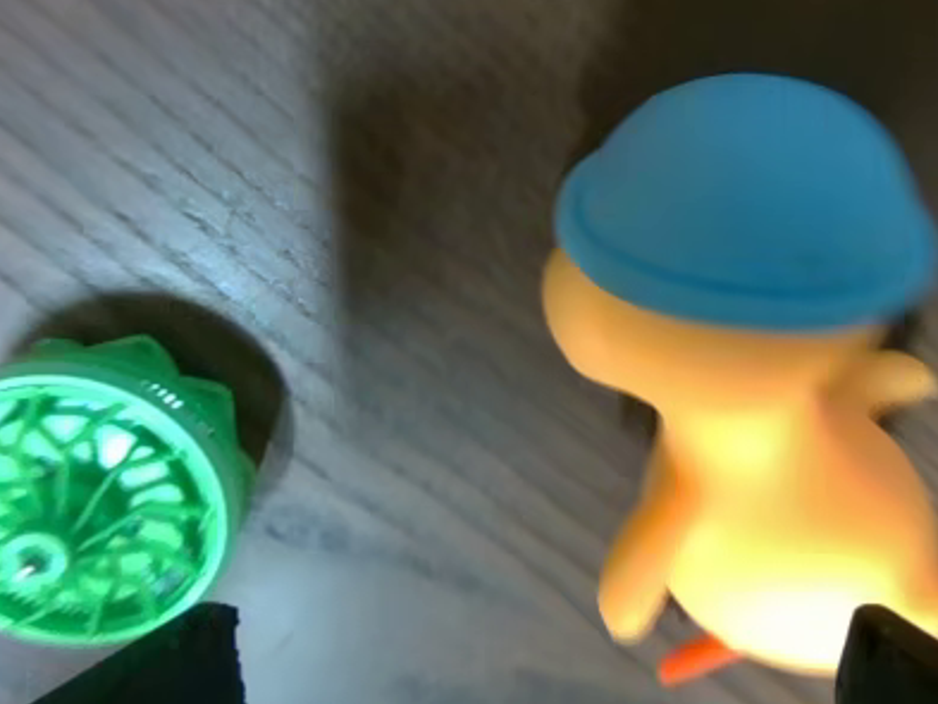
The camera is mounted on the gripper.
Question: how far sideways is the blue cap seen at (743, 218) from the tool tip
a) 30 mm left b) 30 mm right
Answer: b)

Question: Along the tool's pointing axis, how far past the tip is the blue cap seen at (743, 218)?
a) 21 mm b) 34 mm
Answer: b)

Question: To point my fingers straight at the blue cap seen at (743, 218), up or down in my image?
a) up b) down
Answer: a)

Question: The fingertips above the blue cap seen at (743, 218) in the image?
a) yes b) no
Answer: b)

